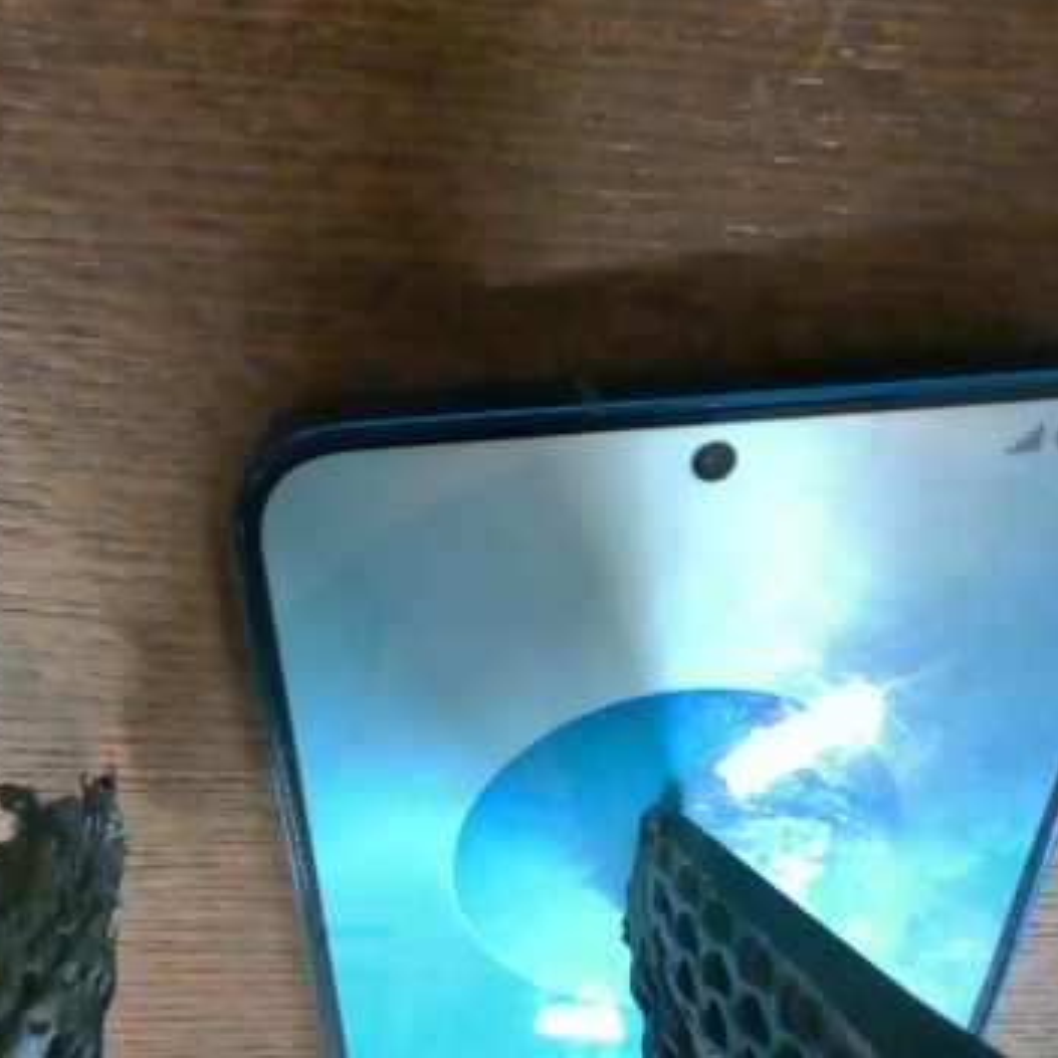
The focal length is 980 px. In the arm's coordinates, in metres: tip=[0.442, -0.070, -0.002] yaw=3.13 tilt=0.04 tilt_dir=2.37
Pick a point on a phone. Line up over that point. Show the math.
Phone: pixel (767, 595)
Spot straight below the gripper: (380, 840)
Gap right in the picture: about 0.033 m
Gap up in the picture: about 0.029 m
Picture right, in the arm's axes = (cos(yaw), sin(yaw)) = (cos(3.13), sin(3.13)) = (-1.000, 0.012)
Picture up, in the arm's axes = (-sin(yaw), cos(yaw)) = (-0.012, -1.000)
Move = gap right * picture right + gap up * picture up = 0.033 * (-1.000, 0.012) + 0.029 * (-0.012, -1.000) = (-0.033, -0.029) m
Target = tip + move = (0.442, -0.070) + (-0.033, -0.029) = (0.409, -0.099) m
Length of the move = sqrt((-0.033)^2 + (-0.029)^2) = 0.044 m
Lined up already (within 0.02 m)? 0.044 >= 0.02, so no
